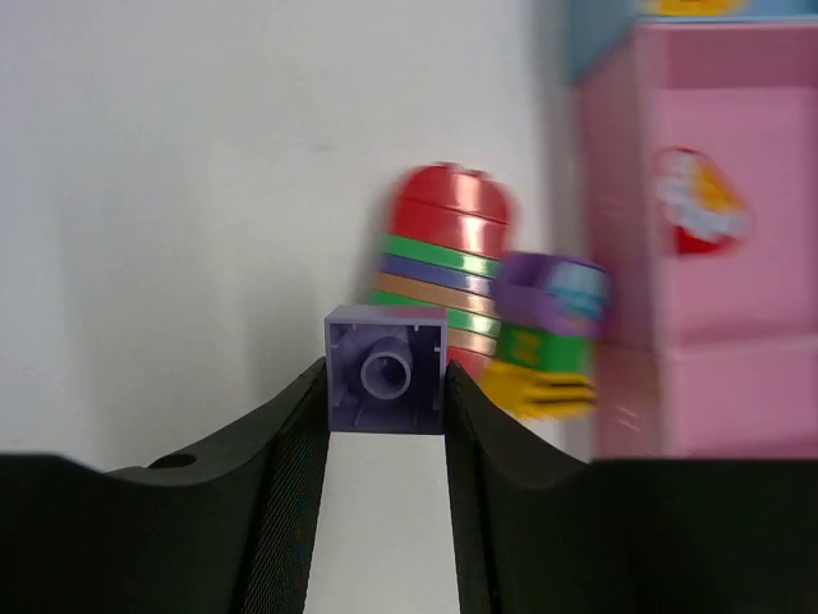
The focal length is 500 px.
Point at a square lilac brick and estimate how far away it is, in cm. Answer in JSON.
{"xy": [385, 374], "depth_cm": 13.5}
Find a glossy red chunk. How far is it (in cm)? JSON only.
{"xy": [437, 223], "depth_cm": 25.4}
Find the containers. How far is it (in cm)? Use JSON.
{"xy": [692, 307], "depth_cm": 30.5}
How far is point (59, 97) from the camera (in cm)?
25.8
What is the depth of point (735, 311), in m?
0.308
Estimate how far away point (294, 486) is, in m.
0.096
